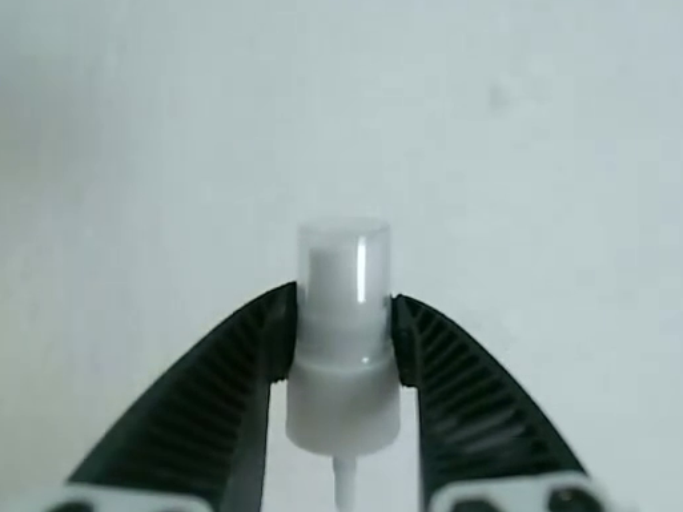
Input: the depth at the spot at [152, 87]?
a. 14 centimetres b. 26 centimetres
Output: b. 26 centimetres
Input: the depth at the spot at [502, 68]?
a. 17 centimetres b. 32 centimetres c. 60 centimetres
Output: b. 32 centimetres
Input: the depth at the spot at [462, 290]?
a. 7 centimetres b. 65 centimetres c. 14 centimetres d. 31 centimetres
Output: d. 31 centimetres
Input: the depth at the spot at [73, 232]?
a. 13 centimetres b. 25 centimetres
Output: b. 25 centimetres
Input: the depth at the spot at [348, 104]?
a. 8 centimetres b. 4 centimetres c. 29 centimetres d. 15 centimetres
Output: c. 29 centimetres
